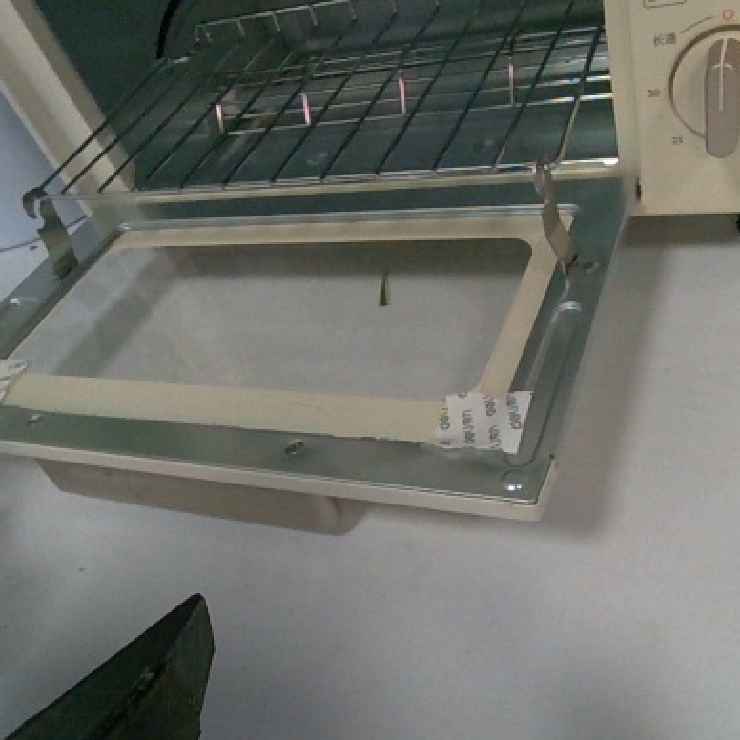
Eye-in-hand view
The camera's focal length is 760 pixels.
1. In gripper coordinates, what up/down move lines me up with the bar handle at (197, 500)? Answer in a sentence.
The TCP, moving up or down in the end effector's frame to center on the bar handle at (197, 500), needs to go 3.7 in down.
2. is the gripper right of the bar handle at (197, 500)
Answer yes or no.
Yes.
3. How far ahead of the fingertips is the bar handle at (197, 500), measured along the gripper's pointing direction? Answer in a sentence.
The fingertips would come level with the bar handle at (197, 500) after a forward move of 6.5 in.
